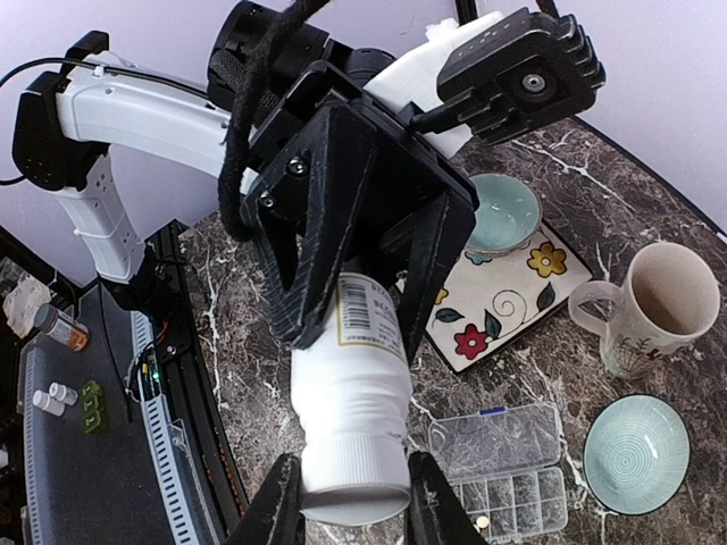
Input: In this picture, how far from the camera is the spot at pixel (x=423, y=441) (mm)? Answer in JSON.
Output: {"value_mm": 381}
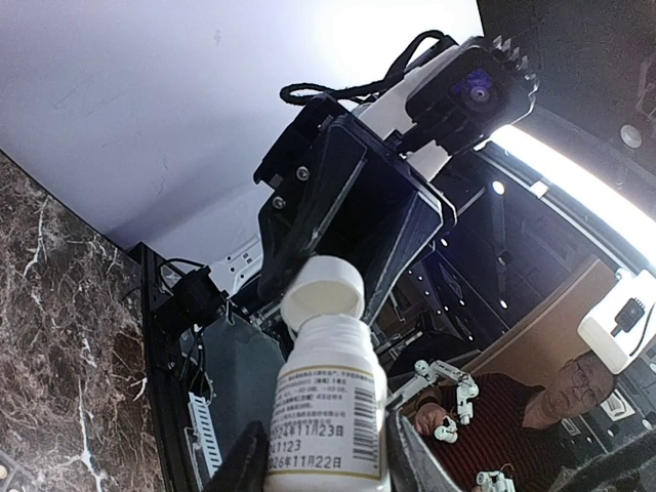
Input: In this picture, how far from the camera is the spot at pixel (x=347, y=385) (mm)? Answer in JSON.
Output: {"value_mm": 87}
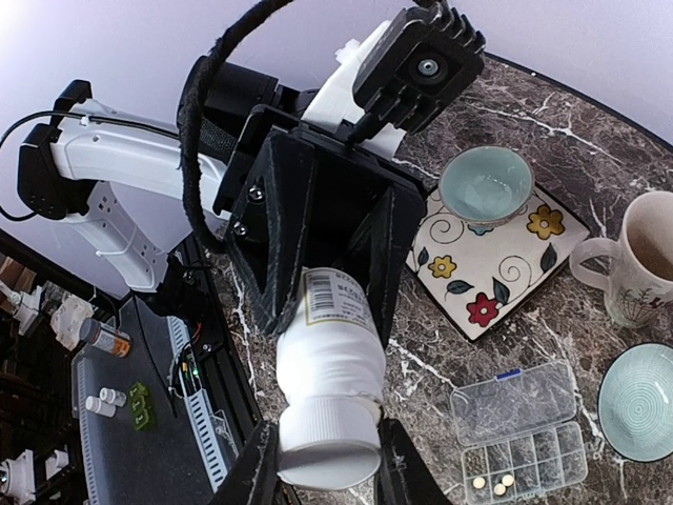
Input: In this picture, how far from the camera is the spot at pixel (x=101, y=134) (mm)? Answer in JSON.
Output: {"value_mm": 251}
